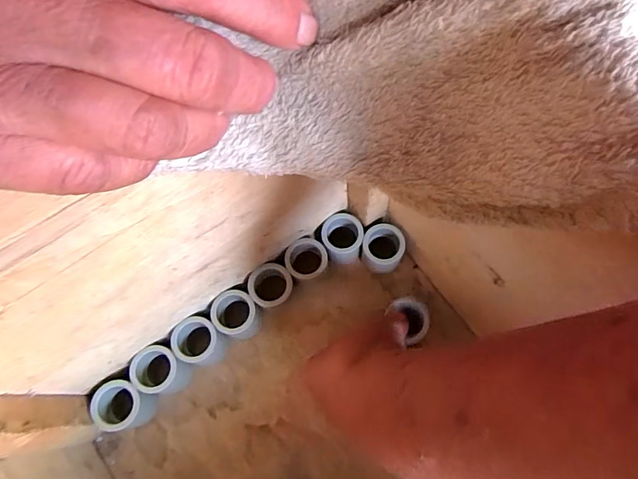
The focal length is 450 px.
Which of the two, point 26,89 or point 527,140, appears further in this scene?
point 527,140

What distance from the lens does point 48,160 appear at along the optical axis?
11.5 cm

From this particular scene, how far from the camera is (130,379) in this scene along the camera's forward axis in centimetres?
31.4

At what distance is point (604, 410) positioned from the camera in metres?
0.09

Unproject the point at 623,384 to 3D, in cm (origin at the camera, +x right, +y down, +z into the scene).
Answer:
(6.1, 2.9, 8.8)

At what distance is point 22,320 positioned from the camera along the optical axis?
20.1cm

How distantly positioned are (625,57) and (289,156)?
0.11 metres

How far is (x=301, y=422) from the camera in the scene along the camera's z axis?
0.33 metres

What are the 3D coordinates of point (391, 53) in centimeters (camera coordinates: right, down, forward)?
(2.4, -6.0, 14.4)

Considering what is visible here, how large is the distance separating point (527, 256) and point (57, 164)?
19.6cm

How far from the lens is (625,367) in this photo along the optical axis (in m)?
0.09

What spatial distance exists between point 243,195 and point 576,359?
0.17 m

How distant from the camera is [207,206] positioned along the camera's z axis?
0.22 meters

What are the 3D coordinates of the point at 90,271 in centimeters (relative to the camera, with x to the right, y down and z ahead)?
(-9.9, 1.4, 20.2)

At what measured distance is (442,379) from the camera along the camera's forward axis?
0.14 meters

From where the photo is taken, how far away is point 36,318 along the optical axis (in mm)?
207

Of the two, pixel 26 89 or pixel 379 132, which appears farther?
pixel 379 132

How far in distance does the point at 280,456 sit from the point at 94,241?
21.7cm

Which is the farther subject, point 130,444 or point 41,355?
point 130,444

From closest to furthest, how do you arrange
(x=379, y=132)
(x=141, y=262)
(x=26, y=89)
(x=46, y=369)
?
(x=26, y=89) → (x=379, y=132) → (x=141, y=262) → (x=46, y=369)

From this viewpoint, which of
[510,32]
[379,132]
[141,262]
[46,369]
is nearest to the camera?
[510,32]

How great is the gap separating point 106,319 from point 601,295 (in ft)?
0.79

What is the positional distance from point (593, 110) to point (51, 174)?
0.14m
